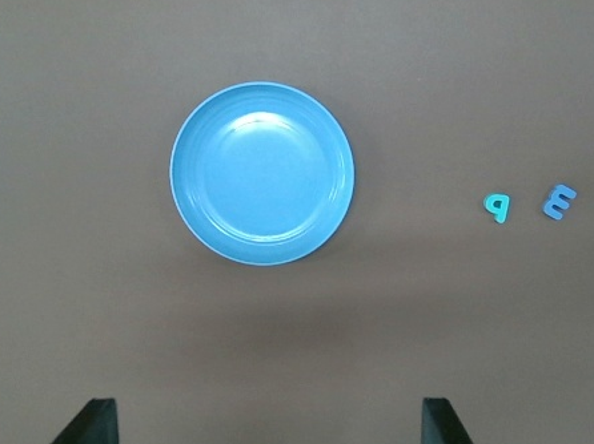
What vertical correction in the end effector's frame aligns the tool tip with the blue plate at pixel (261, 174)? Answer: It's 7.0 centimeters up in the gripper's frame.
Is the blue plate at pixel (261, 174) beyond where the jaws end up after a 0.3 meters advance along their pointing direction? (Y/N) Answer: Y
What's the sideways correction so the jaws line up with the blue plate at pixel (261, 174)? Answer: About 3.7 centimeters left.
